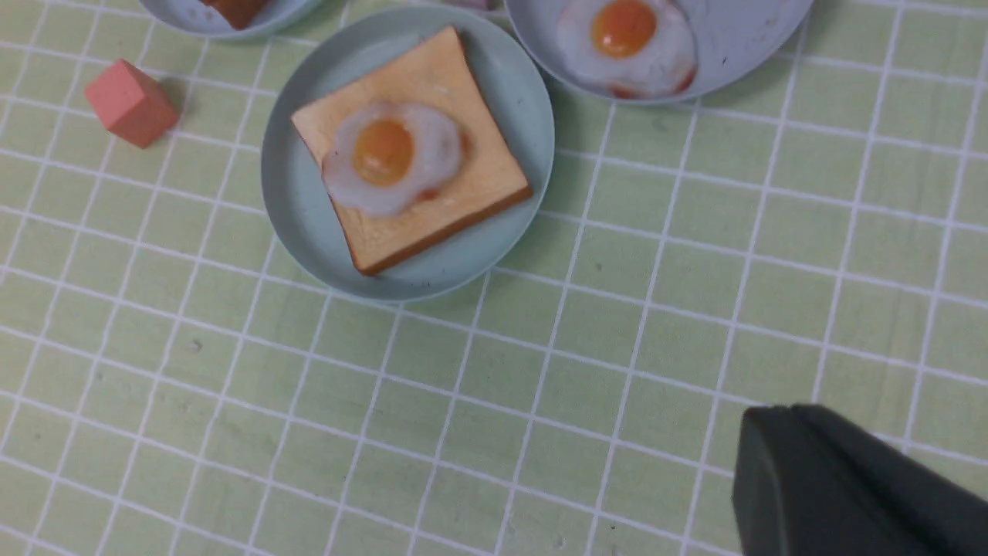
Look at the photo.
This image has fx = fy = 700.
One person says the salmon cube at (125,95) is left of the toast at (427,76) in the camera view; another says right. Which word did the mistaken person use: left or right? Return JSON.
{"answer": "right"}
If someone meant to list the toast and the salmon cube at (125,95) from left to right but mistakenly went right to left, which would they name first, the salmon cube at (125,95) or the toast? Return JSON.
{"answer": "the toast"}
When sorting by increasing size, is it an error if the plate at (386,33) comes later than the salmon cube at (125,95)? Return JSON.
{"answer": "no"}
